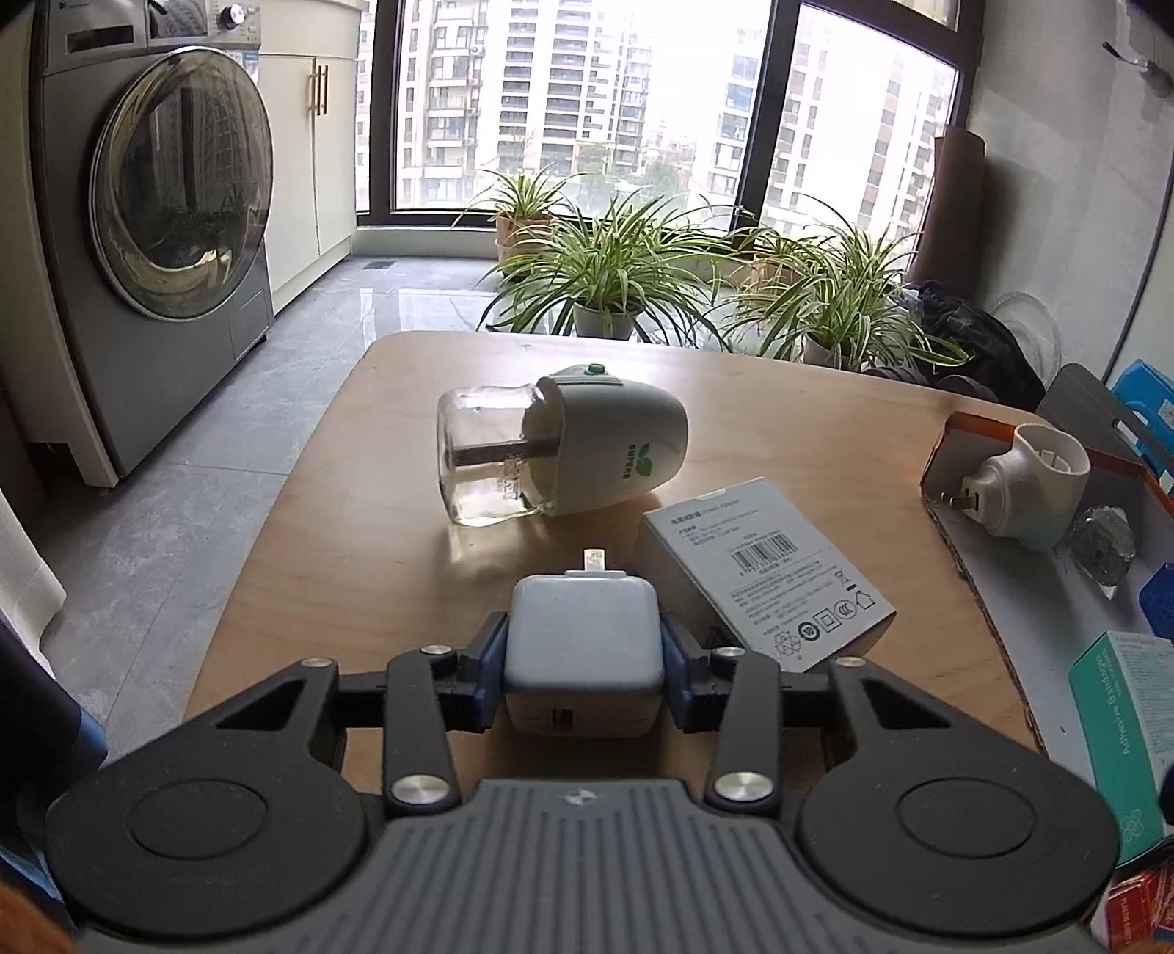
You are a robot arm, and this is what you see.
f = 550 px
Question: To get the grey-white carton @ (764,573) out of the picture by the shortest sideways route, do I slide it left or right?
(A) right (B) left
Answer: (A) right

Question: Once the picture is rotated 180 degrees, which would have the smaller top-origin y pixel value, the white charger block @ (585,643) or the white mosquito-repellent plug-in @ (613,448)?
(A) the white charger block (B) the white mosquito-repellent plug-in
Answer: (A) the white charger block

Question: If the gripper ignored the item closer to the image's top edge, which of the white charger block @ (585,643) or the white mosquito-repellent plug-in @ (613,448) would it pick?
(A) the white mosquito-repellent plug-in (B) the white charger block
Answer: (B) the white charger block

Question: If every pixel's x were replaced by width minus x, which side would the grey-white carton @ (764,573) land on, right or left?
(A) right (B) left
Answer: (B) left

